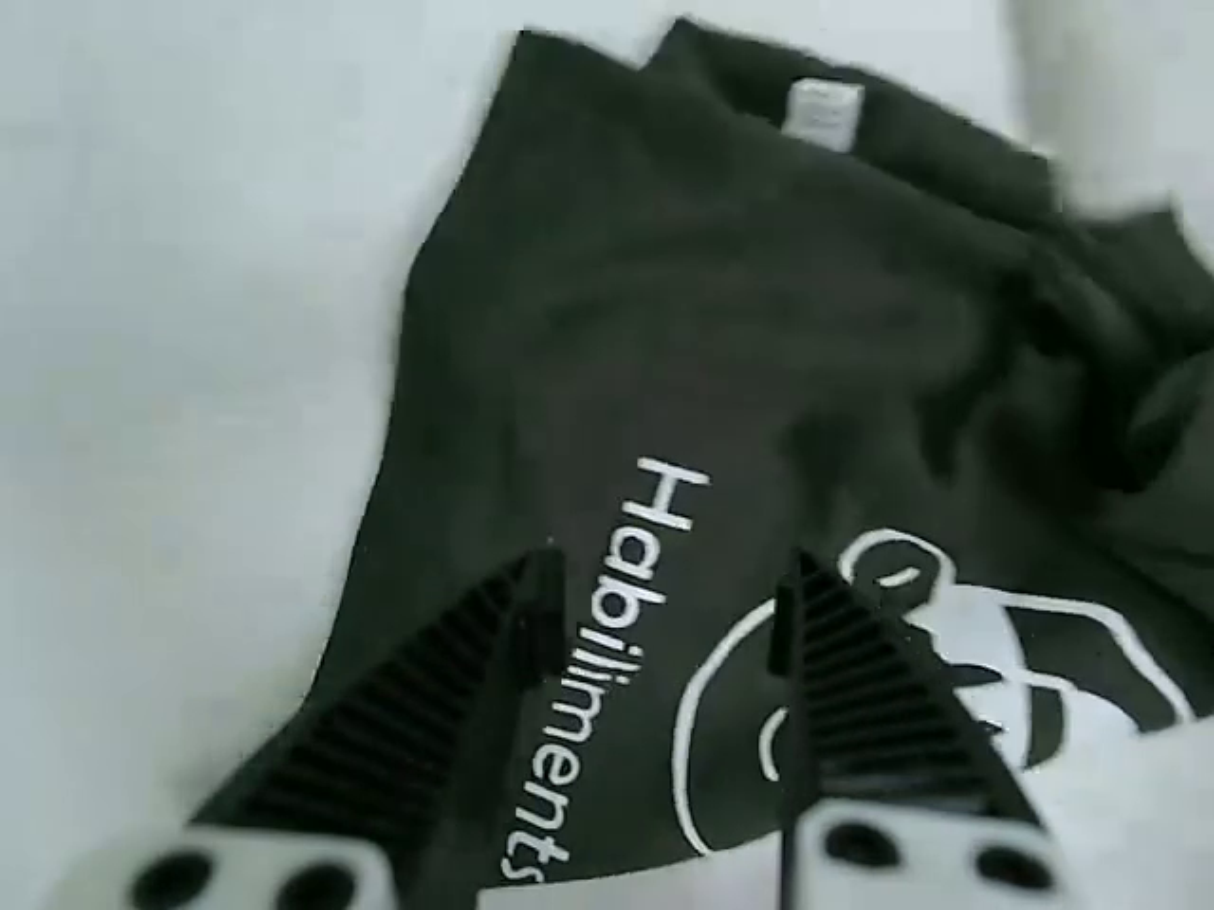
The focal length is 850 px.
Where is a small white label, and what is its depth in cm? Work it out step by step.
Location: (826, 116)
Edge pixels: (787, 105), (858, 120)
Size in pixels = √((858 − 787)² + (120 − 105)²) = 73 px
Actual size ≈ 1.8 cm
Distance = focal length × actual size / size in pixels = 850 × 1.8 / 73 = 21.0 cm
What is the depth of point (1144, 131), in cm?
21.1
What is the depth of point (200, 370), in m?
0.254
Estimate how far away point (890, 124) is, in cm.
21.8
